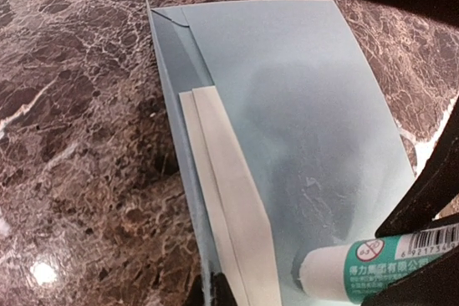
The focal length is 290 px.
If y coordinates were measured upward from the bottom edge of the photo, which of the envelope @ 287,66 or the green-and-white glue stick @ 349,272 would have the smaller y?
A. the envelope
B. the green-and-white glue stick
B
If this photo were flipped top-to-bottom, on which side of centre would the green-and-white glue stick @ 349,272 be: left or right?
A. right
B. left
A
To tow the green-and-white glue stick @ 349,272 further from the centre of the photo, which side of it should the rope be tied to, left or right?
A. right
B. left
A
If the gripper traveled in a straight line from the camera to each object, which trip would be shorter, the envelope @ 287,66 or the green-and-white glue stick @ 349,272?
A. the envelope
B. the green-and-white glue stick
B
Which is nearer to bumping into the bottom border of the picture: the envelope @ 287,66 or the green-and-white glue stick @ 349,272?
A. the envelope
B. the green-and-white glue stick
B
